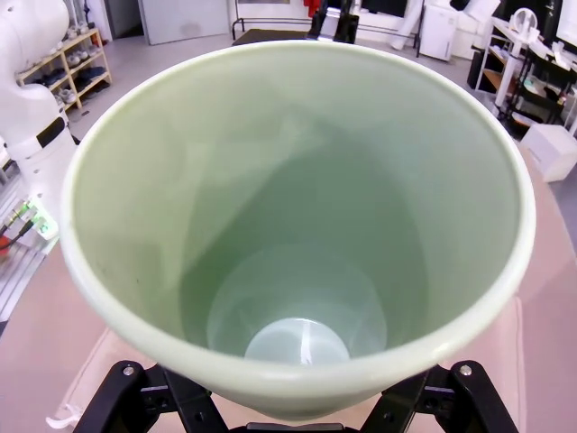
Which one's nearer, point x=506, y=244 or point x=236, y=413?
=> point x=506, y=244
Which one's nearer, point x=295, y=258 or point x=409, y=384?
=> point x=409, y=384
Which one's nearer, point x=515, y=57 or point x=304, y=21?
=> point x=515, y=57
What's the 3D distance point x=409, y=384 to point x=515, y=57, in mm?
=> 2611 millimetres
